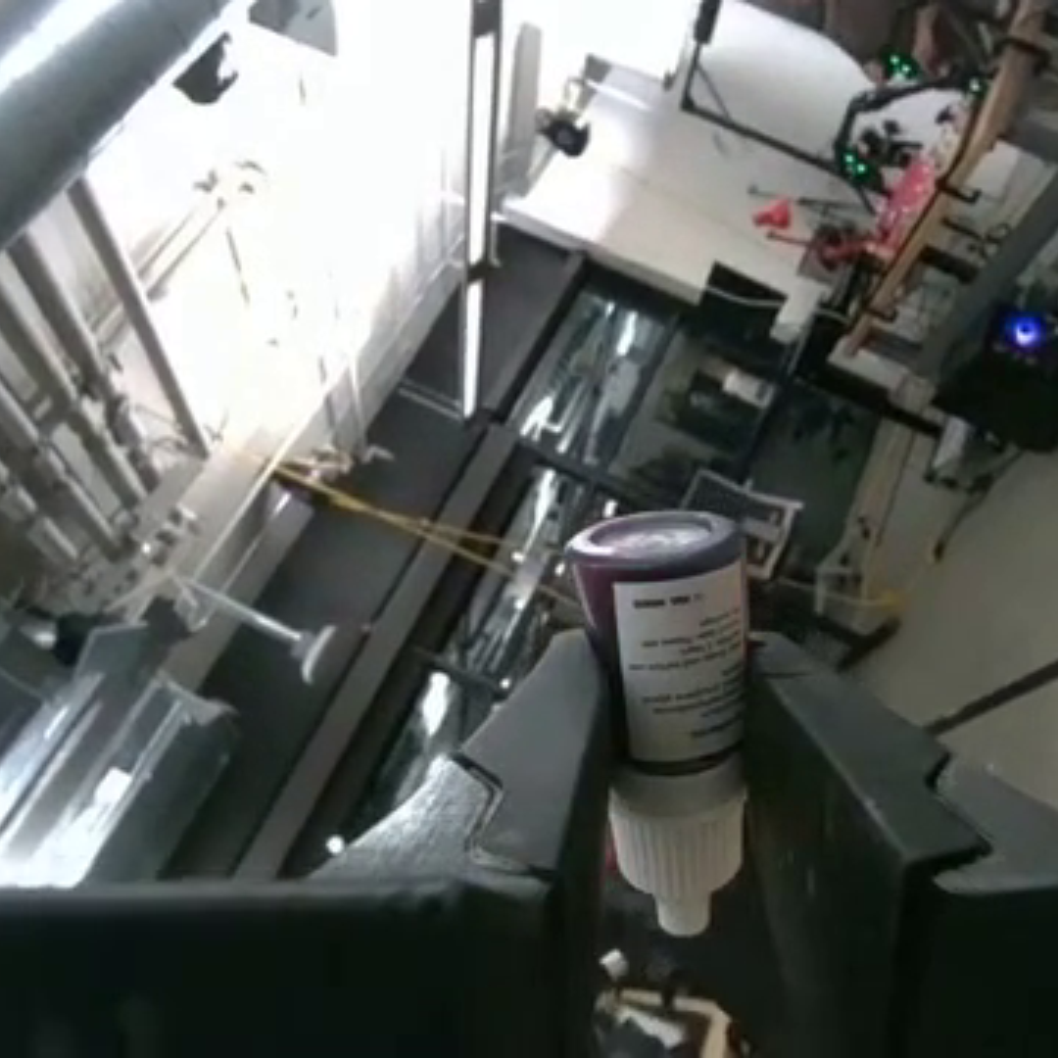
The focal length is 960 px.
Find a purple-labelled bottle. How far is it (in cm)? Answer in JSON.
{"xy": [668, 653], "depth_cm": 9.5}
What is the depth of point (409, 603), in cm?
443.3
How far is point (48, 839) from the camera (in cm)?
310.5
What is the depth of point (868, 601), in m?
4.932
